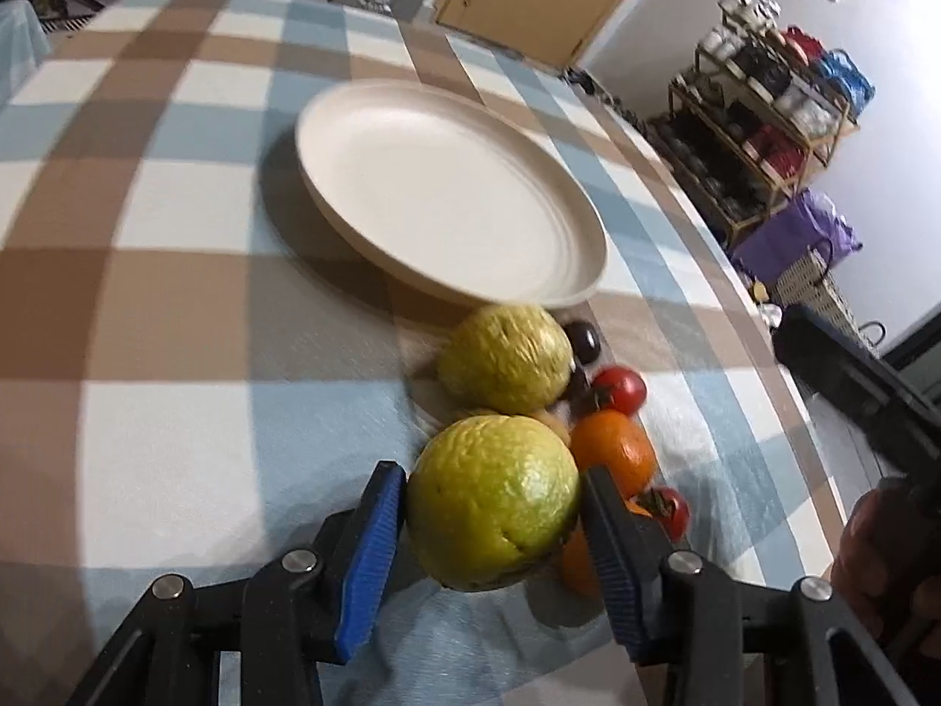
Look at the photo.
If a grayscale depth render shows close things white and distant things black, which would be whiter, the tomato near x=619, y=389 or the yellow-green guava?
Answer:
the yellow-green guava
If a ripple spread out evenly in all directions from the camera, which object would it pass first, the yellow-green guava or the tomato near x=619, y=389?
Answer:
the yellow-green guava
